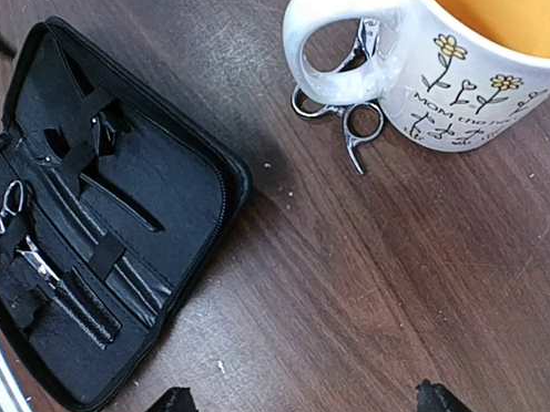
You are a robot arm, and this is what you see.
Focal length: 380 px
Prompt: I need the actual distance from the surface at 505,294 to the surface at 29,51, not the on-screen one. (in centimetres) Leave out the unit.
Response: 38.1

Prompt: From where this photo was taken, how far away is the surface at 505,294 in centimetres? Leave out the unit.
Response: 18.7

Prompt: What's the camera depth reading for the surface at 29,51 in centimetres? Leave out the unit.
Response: 24.2

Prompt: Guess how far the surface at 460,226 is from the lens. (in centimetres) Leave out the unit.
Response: 19.6

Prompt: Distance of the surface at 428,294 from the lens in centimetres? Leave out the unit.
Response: 19.6

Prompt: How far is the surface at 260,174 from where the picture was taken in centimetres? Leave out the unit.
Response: 22.0

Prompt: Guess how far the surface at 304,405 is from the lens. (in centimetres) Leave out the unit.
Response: 20.1

